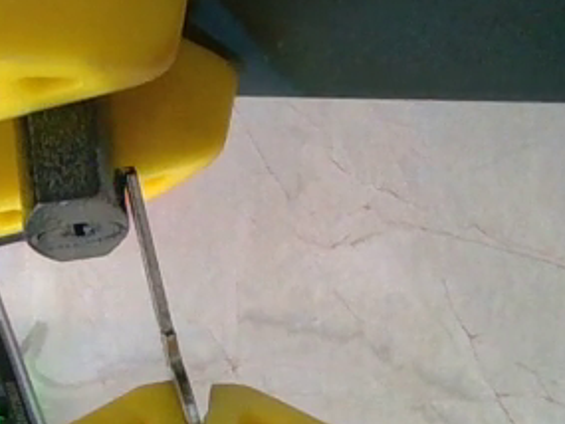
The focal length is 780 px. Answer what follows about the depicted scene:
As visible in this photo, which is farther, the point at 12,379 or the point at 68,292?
the point at 12,379

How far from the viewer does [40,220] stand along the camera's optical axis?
0.09m

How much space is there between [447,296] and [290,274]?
0.07 meters

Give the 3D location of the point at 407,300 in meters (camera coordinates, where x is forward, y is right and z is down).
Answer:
(0.219, 0.033, 0.023)

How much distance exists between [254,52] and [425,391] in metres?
0.14

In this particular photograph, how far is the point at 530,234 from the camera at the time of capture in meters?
0.19

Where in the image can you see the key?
(159, 304)

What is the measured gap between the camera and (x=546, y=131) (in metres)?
0.18

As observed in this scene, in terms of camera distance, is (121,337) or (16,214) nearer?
(16,214)

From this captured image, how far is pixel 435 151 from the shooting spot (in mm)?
212

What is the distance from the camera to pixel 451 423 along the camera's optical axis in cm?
20.5

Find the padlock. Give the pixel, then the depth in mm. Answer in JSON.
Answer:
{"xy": [70, 191], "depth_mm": 89}

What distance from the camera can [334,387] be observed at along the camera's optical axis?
0.791 feet

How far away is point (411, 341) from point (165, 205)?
151 millimetres

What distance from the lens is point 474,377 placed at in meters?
0.20

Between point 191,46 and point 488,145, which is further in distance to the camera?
point 488,145

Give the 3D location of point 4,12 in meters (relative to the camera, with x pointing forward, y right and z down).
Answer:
(0.071, -0.027, -0.019)

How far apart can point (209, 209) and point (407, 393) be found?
0.389 feet

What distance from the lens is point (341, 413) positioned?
9.38 inches
